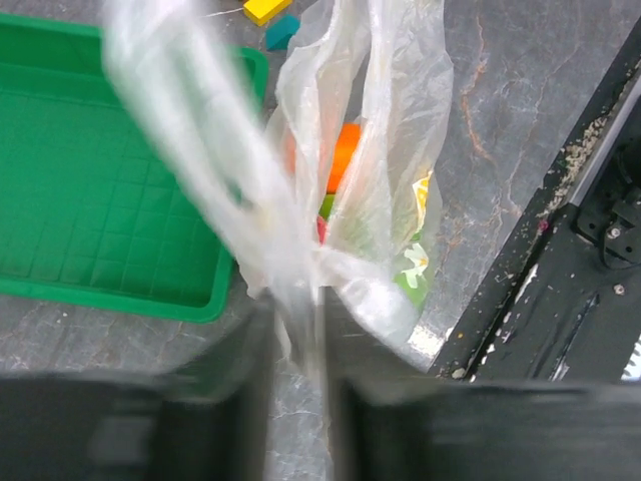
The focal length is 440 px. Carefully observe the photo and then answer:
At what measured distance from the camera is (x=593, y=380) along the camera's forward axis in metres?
0.393

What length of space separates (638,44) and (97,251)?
0.628 metres

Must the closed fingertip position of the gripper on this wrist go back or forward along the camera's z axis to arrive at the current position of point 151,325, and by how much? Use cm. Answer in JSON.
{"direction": "forward", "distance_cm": 22.8}

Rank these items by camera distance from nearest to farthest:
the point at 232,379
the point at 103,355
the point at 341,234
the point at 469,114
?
the point at 232,379
the point at 341,234
the point at 103,355
the point at 469,114

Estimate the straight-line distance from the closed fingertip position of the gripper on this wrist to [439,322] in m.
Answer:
0.281

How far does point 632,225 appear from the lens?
426mm

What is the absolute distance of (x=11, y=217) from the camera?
38.9cm

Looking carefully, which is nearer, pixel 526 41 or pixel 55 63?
pixel 55 63

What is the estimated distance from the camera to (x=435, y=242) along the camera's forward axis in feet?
1.375

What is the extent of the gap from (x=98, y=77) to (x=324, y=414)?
393mm

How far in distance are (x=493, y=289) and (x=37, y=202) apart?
437 millimetres

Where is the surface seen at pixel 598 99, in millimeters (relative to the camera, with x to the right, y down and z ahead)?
(304, -154, 482)

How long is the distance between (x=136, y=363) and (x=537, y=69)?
0.507 meters

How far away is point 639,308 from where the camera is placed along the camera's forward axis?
1.361ft

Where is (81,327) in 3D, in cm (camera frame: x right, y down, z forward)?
(-21.0, 7.6, 37.1)

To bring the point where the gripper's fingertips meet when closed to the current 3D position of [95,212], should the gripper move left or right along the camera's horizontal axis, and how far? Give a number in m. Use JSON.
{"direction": "left", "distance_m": 0.203}

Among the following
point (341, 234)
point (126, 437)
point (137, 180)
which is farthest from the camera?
point (137, 180)

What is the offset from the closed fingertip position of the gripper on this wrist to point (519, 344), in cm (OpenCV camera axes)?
(18.8, 7.5, 25.0)

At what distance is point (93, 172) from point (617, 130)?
53.8 centimetres

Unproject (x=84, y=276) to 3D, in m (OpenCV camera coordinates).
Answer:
(-0.212, 0.032, 0.381)

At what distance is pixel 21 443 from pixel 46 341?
40.7 centimetres

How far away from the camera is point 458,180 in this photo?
1.438ft

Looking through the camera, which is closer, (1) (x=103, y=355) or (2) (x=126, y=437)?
(2) (x=126, y=437)

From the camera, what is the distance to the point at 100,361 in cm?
36.5

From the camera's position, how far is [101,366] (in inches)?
14.34

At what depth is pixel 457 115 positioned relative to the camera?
0.457 metres

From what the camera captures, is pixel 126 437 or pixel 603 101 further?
pixel 603 101
